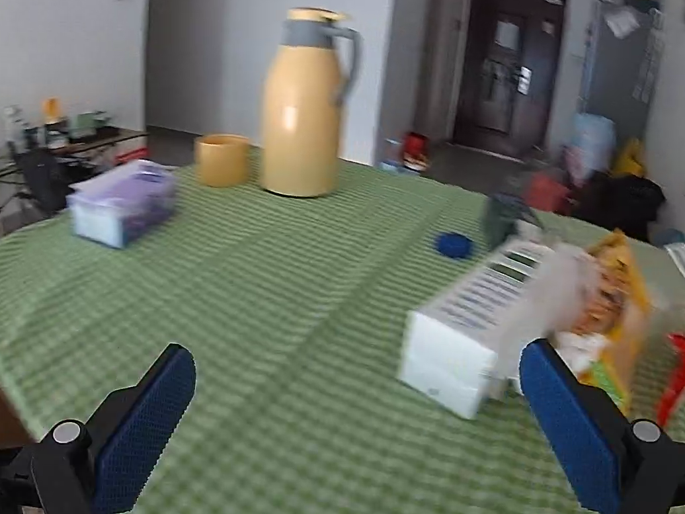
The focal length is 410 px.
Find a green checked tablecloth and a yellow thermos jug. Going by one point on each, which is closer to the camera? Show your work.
Green checked tablecloth: at (260, 303), depth ≈ 42.3 cm
Yellow thermos jug: at (301, 111), depth ≈ 61.3 cm
Comparison: 42.3 < 61.3
Closer to the camera: green checked tablecloth
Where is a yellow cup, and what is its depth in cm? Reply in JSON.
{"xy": [222, 159], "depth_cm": 68.9}
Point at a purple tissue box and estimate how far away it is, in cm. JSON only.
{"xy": [122, 202], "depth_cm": 47.1}
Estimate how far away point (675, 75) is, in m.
2.054
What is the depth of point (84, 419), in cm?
24.4
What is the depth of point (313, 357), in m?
0.357
